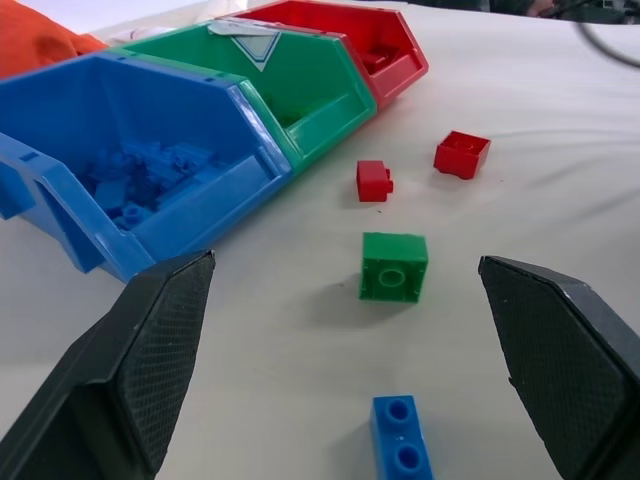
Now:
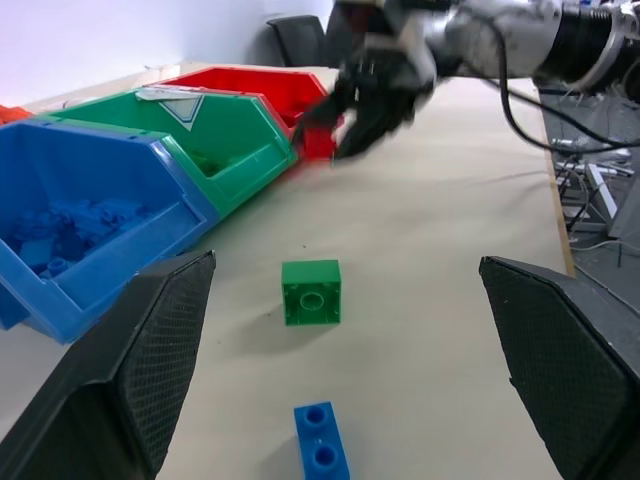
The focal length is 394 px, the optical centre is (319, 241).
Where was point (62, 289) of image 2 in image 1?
[140, 242]
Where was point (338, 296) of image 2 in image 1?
[421, 276]
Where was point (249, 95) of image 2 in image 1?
[330, 35]
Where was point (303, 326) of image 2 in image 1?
[378, 302]
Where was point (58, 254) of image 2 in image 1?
[131, 198]
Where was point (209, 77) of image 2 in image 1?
[285, 11]
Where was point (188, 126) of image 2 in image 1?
[260, 66]
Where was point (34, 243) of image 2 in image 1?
[108, 184]
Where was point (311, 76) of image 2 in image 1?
[397, 14]
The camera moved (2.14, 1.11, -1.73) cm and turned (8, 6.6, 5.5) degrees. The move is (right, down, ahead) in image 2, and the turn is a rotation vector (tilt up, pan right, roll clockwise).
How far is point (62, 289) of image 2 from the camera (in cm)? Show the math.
Match in image 1: (140, 242)
Lens distortion: small
Without the rotation = (140, 242) rotated by (-8, -6.6, -5.5) degrees = (83, 320)
Parallax in y = 320 - 289 = 31 px
Pixels from centre = 320 - 241 = 79 px
Depth = (focal length * move down - pixels from centre * move ahead) / parallax = (394 * 1.11 - 79 * (-1.73)) / 31 = (437.34 - (-136.67)) / 31 = 574.01 / 31 = 18.5 cm
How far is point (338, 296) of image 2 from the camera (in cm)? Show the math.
Match in image 1: (421, 276)
Lens distortion: small
Without the rotation = (421, 276) rotated by (-8, -6.6, -5.5) degrees = (381, 323)
Parallax in x = 381 - 338 = 43 px
Pixels from centre = 381 - 319 = 62 px
Depth = (focal length * move right - pixels from centre * move ahead) / parallax = (394 * 2.14 - 62 * (-1.73)) / 43 = (843.16 - (-107.26)) / 43 = 950.42 / 43 = 22.1 cm
